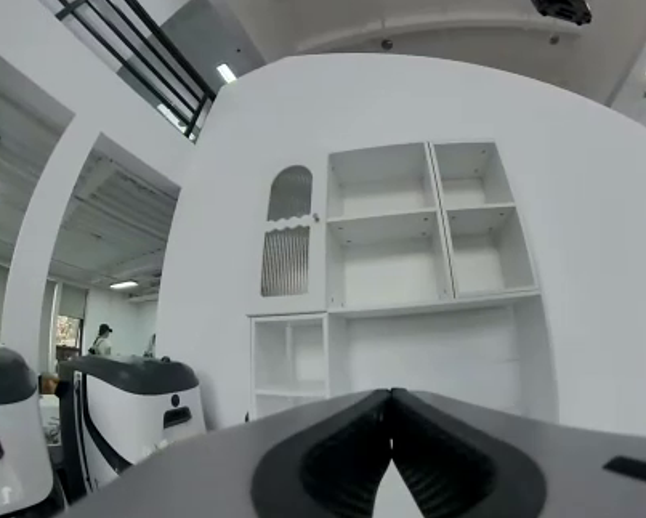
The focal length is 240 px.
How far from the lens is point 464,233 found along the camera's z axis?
882 millimetres

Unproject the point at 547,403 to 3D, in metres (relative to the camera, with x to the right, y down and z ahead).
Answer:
(0.681, 0.465, 0.473)

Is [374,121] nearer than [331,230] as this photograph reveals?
No

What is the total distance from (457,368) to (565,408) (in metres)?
0.507

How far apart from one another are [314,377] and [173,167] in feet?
6.265

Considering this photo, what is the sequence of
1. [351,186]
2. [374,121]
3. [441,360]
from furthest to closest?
[374,121], [351,186], [441,360]

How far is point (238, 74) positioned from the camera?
3.617 m

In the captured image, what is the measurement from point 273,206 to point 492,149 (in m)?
0.912

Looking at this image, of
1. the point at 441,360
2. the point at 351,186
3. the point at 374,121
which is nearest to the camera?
the point at 441,360

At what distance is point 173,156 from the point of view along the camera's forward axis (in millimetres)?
1853

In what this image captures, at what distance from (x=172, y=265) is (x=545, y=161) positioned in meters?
2.369

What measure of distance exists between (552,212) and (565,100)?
0.952 metres

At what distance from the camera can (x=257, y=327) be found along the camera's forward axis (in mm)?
844

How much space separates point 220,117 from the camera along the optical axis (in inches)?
81.99

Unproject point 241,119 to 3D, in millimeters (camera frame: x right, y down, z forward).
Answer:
(-712, -1138, 1899)

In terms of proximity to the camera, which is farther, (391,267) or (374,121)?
(374,121)

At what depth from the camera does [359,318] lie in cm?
101.0

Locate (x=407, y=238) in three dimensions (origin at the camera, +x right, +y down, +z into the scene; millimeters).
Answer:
(351, -91, 965)

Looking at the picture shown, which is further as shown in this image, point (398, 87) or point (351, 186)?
point (398, 87)

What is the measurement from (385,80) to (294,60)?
1.132 meters

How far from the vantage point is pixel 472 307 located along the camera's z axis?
2.513 ft

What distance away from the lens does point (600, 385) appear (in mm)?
495

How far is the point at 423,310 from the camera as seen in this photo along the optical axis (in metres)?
0.769
